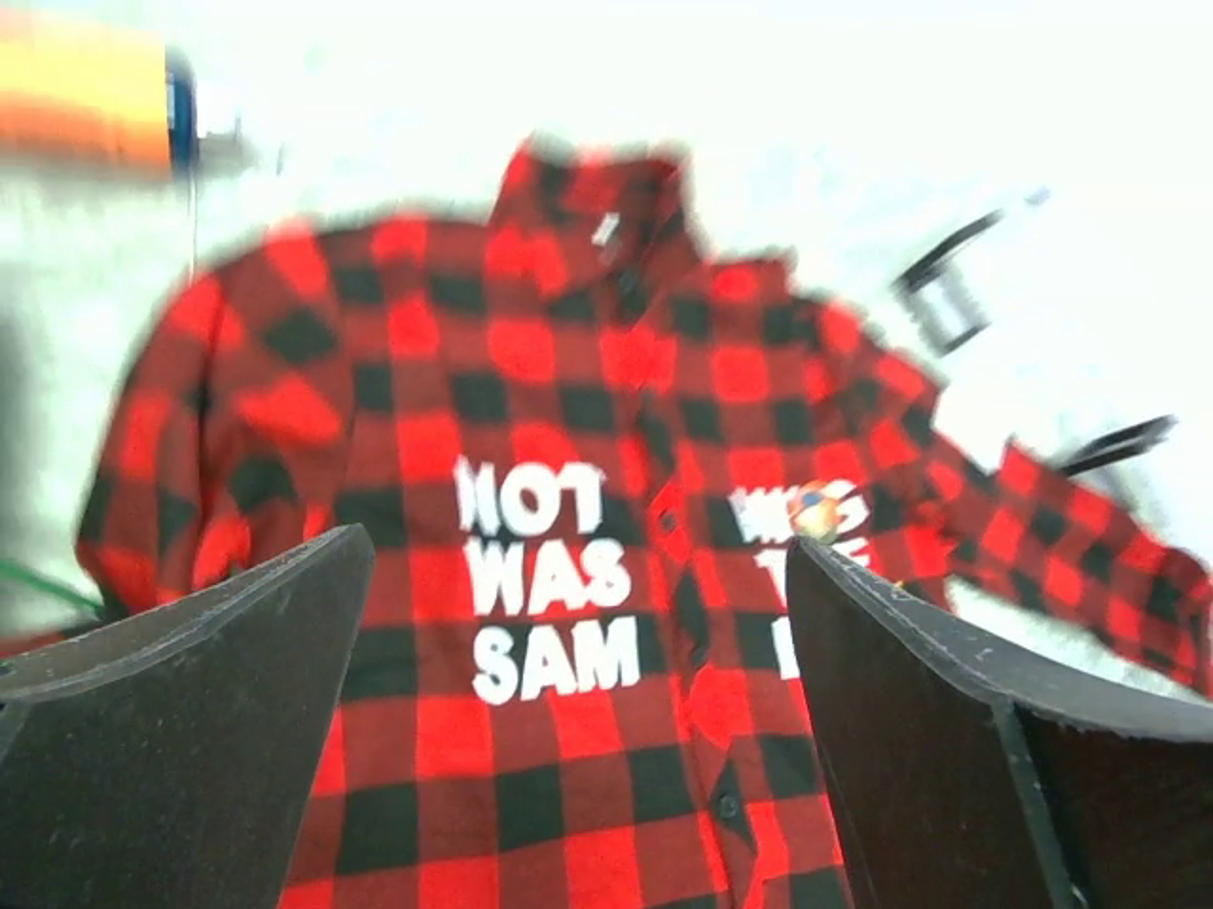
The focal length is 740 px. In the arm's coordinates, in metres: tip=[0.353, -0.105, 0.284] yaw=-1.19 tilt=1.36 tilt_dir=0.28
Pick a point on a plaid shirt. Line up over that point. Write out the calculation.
Plaid shirt: at (575, 421)
Spot straight below the gripper: (377, 706)
Offset right in the picture ≈ 0.096 m
Offset up in the picture ≈ 0.179 m
Picture right, in the arm's axes = (cos(yaw), sin(yaw)) = (cos(-1.19), sin(-1.19)) = (0.372, -0.928)
Picture up, in the arm's axes = (-sin(yaw), cos(yaw)) = (0.928, 0.372)
Move = offset right · picture right + offset up · picture up = 0.096 · (0.372, -0.928) + 0.179 · (0.928, 0.372) = (0.202, -0.023) m
Goal = tip + move = (0.353, -0.105) + (0.202, -0.023) = (0.555, -0.128) m
Distance to move = √(0.202² + (-0.023)²) = 0.203 m
Lined up before the move (within 0.02 m)? 0.203 ≥ 0.02, so no
